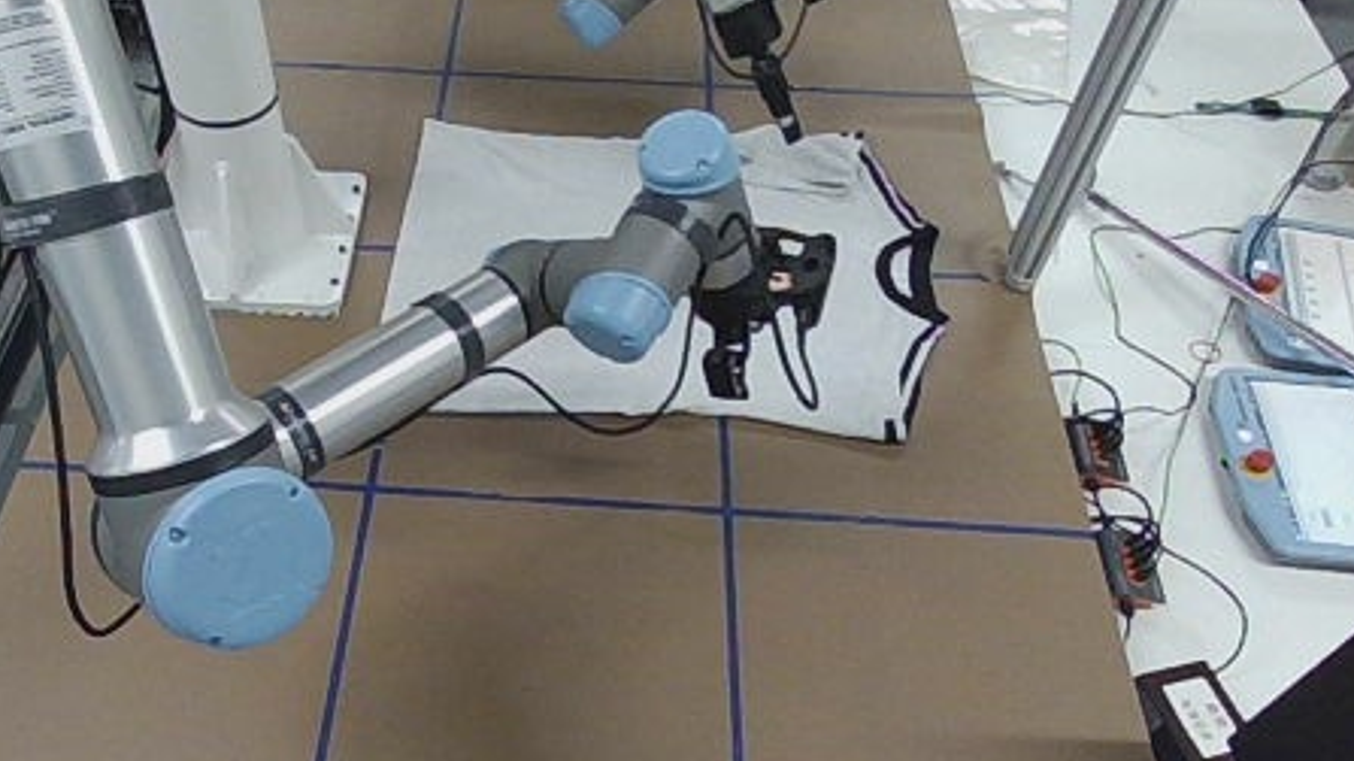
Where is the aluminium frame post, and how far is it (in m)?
(1161, 1), 1.117 m
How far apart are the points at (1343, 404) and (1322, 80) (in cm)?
79.4
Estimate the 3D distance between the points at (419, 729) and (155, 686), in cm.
26.9
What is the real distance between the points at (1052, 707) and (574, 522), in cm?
51.6
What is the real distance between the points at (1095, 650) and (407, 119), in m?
1.162
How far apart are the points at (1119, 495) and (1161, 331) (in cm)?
32.8
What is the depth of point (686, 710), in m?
1.100
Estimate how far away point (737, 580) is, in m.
1.189
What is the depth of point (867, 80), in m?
1.713
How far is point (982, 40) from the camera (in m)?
1.944
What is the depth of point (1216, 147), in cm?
178.7
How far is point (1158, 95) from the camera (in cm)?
186.6
